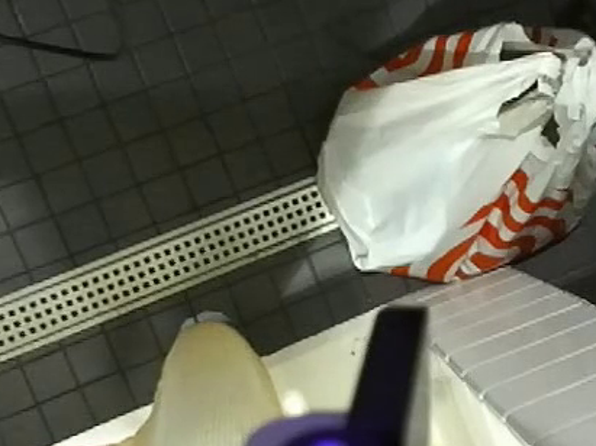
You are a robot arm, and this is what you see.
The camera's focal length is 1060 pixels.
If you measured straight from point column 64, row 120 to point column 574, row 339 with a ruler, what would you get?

Just about 0.76 m.

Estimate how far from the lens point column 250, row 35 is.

About 1.40 m.

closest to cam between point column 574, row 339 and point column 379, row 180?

The nearer one is point column 574, row 339.

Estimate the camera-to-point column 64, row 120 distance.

It's 1.41 m away.

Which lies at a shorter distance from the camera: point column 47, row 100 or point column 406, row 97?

Looks like point column 406, row 97.

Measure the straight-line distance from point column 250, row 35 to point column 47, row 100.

0.26 m or so.

